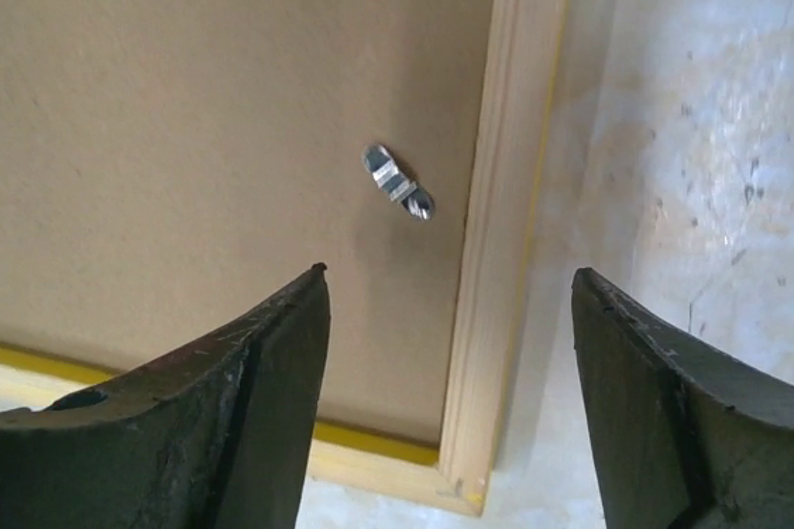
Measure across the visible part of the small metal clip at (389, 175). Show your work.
True size: about 2.6 cm
Edge pixels: (365, 150), (429, 218)
Size in the image = sqrt((429 - 365)^2 + (218 - 150)^2) = 93 px
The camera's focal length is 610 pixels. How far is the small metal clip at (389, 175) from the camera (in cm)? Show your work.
Distance = focal length * true size / size in the image = 610 * 2.6 / 93 = 17.1 cm
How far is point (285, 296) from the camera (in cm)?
12.0
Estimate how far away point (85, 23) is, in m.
0.169
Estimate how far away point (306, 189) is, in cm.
17.4
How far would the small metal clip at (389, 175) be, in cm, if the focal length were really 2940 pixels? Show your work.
Distance = focal length * true size / size in the image = 2940 * 2.6 / 93 = 82.2 cm
